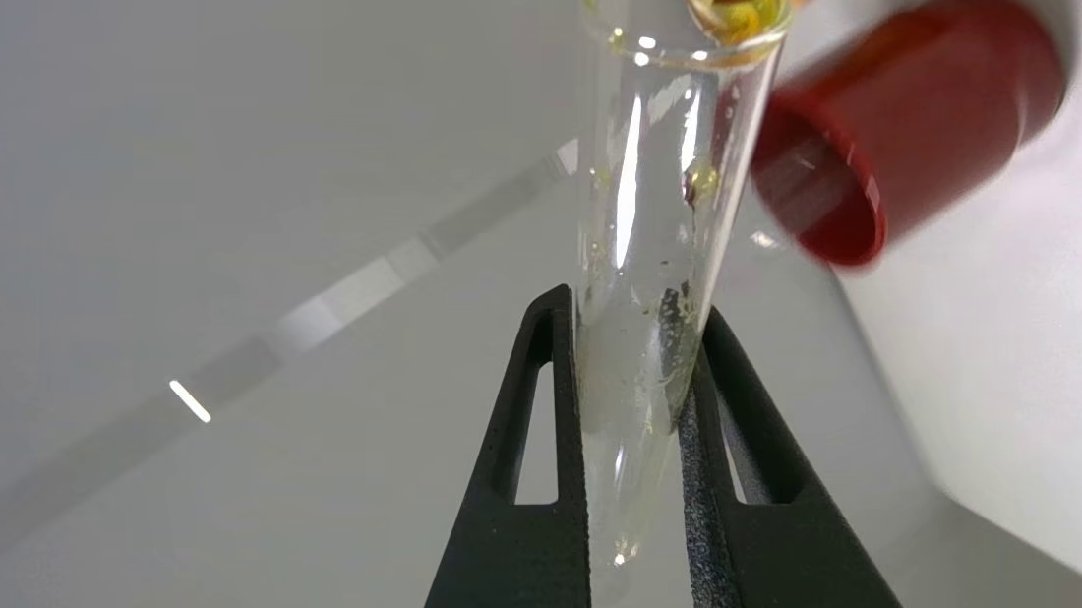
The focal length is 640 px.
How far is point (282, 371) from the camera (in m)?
0.408
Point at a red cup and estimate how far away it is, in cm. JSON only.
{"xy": [903, 117], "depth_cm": 21.4}
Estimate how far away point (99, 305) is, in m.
0.378
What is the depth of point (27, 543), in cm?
39.8
